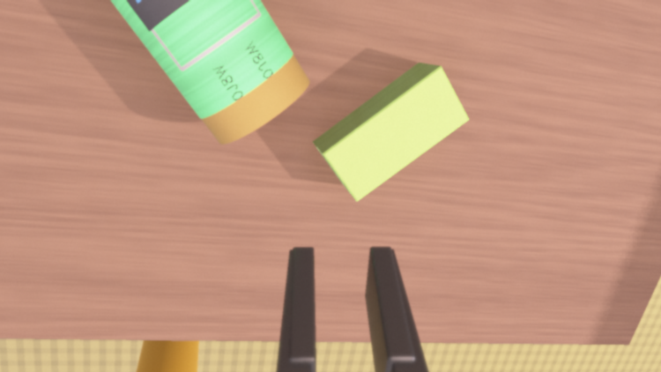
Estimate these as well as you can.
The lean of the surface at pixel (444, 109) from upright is 90 deg.
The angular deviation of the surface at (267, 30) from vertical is 37 deg.
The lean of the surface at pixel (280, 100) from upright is 70 deg.
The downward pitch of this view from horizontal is 67 deg.
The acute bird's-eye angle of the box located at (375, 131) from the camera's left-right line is 34 deg.
